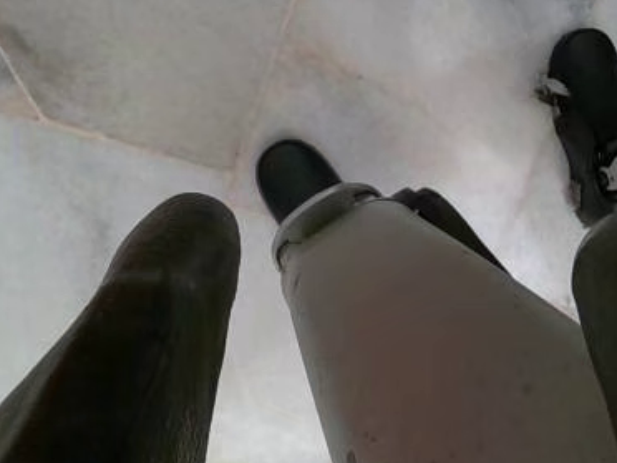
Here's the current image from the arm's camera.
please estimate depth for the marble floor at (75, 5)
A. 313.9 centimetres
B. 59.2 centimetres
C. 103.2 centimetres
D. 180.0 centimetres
B
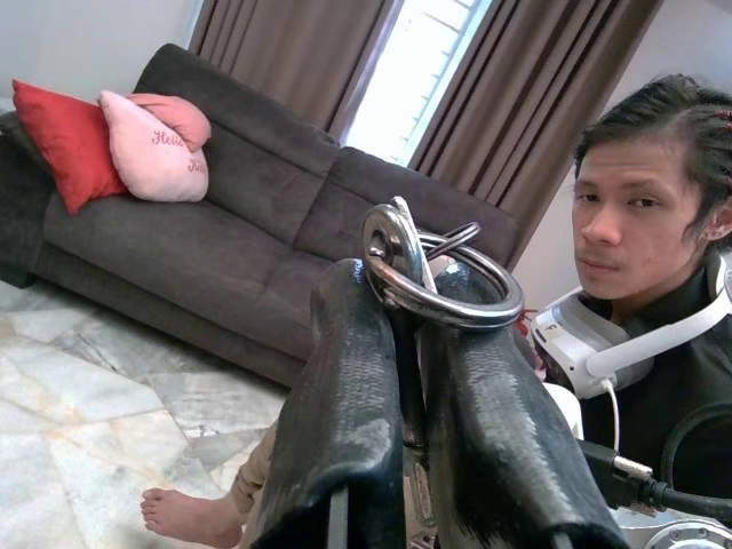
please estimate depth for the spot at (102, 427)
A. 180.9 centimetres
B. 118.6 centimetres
B
